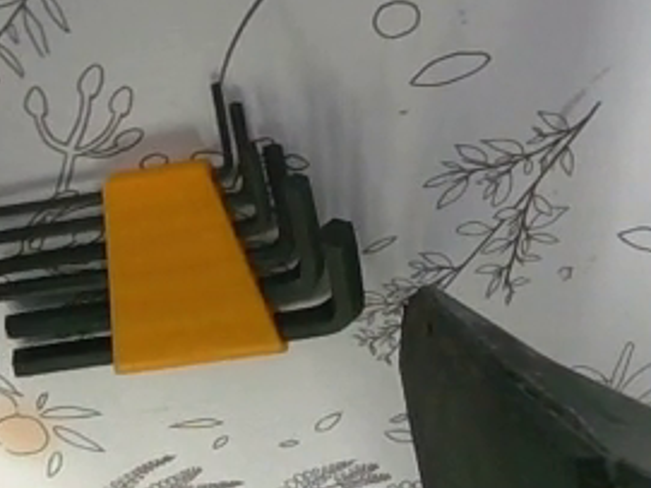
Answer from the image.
Am I right that the spot at pixel (344, 328) is closer to the camera than the spot at pixel (440, 15), or not?
(A) Yes
(B) No
(B)
Find the distance between the spot at pixel (106, 212) and the camera.
(A) 14.2 centimetres
(B) 7.2 centimetres
(C) 28.1 centimetres
(D) 55.4 centimetres
(A)
Order the spot at pixel (87, 13) and the spot at pixel (536, 325) by distance to the camera: which is closest?
(A) the spot at pixel (87, 13)
(B) the spot at pixel (536, 325)
(A)
How far is the spot at pixel (171, 263) from me, looking through this camera?
(A) 8.0 centimetres
(B) 14.1 centimetres
(B)
